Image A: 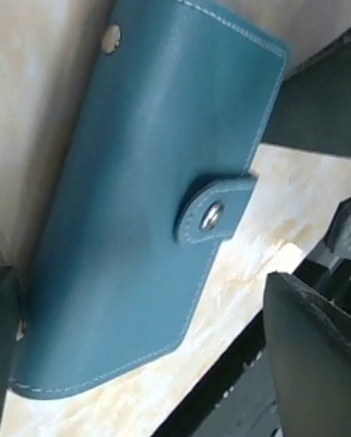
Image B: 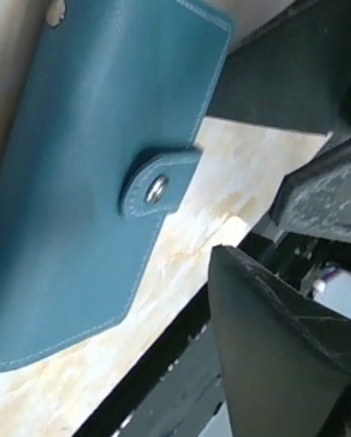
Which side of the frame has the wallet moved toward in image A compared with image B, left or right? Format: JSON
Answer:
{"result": "right"}
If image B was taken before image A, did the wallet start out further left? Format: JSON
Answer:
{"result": "yes"}
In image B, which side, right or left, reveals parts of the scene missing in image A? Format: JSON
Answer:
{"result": "right"}
